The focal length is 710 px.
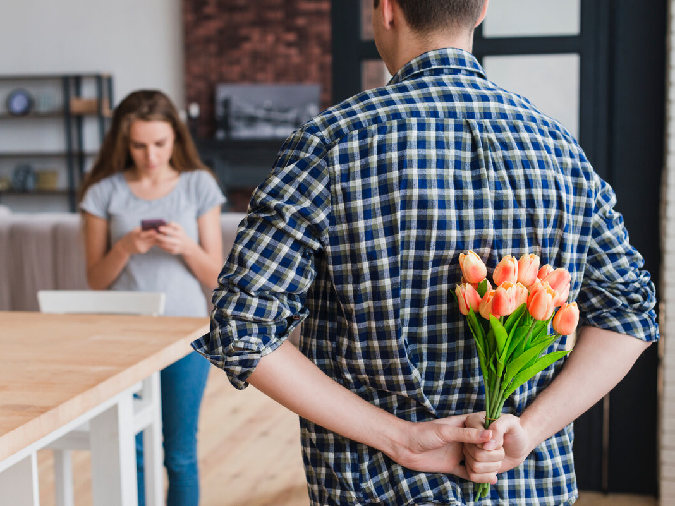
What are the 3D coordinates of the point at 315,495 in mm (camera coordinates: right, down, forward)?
(-28, 312, 913)

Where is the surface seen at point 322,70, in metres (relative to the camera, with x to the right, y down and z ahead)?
(-0.17, -2.15, 8.35)

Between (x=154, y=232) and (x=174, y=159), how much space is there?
1.16 ft

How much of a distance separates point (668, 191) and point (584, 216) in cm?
167

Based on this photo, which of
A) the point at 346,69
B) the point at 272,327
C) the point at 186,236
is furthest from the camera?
the point at 346,69

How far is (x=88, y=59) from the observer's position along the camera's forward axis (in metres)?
8.95

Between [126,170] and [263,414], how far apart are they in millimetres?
1694

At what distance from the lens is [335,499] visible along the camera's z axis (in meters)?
0.88

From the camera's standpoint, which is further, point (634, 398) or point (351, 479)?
point (634, 398)

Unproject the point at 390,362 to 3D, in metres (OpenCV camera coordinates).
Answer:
(0.06, 0.13, 0.83)

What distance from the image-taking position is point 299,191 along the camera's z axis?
2.58 ft

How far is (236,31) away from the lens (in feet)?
27.9

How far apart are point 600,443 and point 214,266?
1547 millimetres

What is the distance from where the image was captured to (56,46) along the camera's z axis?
29.7 ft

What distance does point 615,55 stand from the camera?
7.99ft

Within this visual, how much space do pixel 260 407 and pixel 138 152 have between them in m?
1.85

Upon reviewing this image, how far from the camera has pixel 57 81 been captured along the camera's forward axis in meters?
8.96

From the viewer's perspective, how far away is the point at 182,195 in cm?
226

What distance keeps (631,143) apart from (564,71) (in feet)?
1.13

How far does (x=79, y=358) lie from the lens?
5.00ft

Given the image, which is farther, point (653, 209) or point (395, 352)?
point (653, 209)

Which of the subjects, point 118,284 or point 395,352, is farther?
point 118,284

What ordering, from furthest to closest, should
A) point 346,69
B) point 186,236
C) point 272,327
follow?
point 346,69, point 186,236, point 272,327
